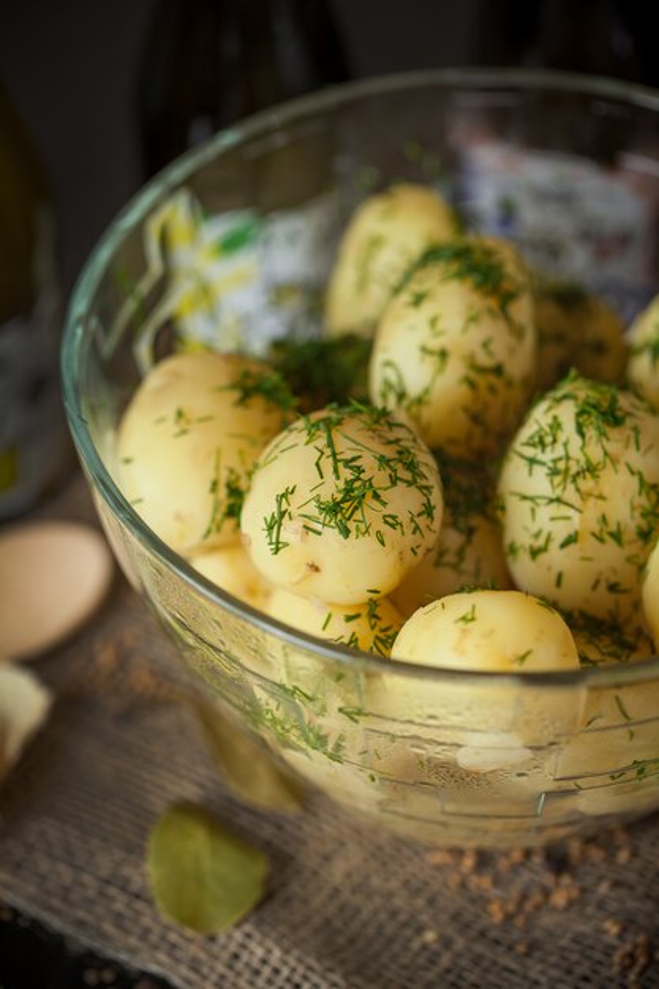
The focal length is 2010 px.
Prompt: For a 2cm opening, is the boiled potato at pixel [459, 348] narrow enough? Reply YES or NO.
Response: NO

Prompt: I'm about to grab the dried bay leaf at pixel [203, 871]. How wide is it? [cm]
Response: approx. 2.9cm

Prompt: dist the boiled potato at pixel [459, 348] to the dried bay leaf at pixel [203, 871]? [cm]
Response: approx. 15.5cm

